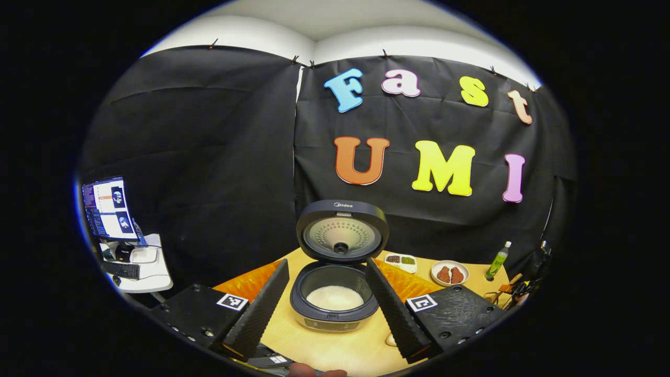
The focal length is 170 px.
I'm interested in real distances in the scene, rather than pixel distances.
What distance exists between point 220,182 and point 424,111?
1195 mm

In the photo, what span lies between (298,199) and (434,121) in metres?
1.021

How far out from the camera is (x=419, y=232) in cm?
83.3

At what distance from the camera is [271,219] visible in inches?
39.61

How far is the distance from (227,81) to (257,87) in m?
0.208

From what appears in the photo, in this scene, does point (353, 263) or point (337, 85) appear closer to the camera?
point (353, 263)

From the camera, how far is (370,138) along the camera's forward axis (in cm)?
89.9

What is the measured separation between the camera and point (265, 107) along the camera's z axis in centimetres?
83.1

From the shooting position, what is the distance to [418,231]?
0.836 meters

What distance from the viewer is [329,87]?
921 mm

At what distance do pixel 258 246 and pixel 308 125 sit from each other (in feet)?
3.144

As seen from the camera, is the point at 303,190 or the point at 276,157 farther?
the point at 303,190

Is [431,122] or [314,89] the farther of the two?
[314,89]

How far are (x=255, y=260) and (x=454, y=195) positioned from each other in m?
1.296

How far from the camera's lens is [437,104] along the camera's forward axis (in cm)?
67.9

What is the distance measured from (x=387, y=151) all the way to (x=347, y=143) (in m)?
0.243

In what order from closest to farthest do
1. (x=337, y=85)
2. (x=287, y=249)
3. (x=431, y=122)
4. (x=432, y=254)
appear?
(x=431, y=122) → (x=432, y=254) → (x=337, y=85) → (x=287, y=249)

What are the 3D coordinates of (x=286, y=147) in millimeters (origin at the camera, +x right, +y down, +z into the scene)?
(-312, -313, 1007)

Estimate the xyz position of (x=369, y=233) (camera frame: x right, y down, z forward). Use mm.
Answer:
(84, 119, 390)

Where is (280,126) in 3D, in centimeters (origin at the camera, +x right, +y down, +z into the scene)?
(-34.4, -45.8, 94.4)

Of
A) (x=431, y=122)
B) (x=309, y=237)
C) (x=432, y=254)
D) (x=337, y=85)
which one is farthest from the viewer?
(x=337, y=85)

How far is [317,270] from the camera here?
430mm

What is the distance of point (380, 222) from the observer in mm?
339
